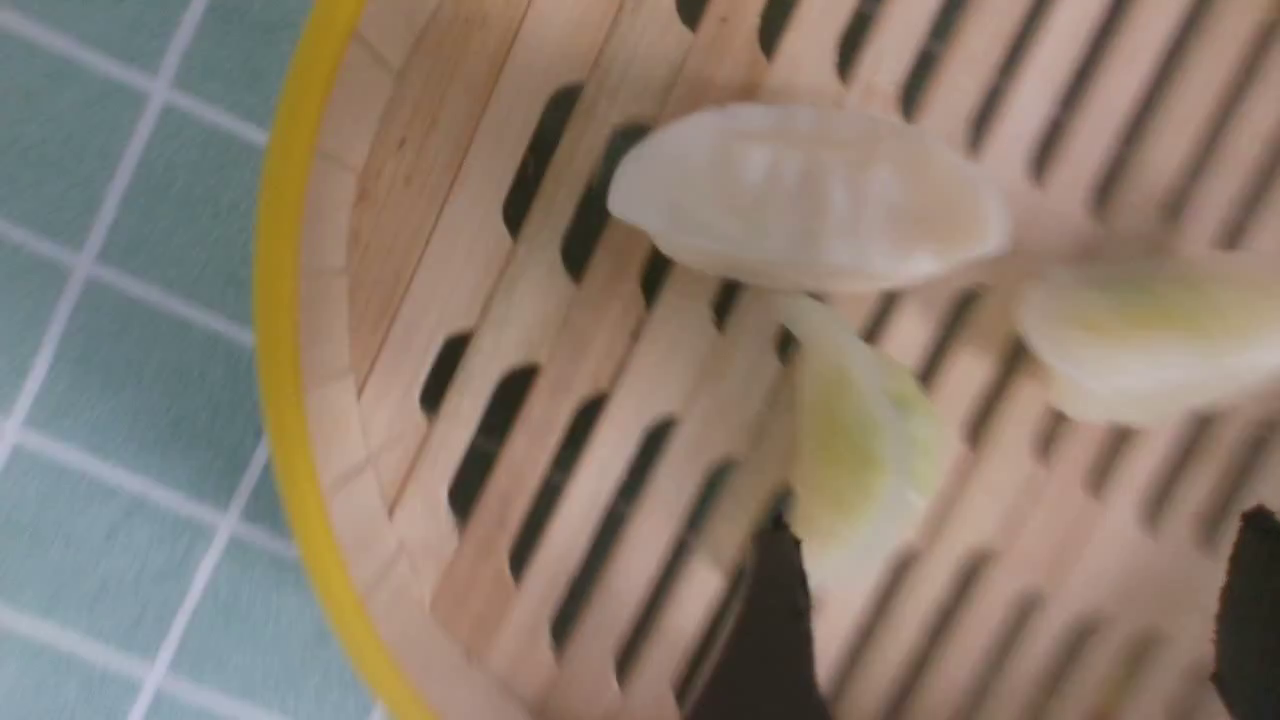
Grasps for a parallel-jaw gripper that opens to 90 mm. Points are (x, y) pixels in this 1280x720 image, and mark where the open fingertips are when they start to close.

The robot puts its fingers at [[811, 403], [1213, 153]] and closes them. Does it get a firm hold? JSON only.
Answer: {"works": false, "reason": "slips"}

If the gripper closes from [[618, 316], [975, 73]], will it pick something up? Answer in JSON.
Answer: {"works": true}

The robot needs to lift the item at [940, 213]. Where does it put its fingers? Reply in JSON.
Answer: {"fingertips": [[617, 378], [978, 19]]}

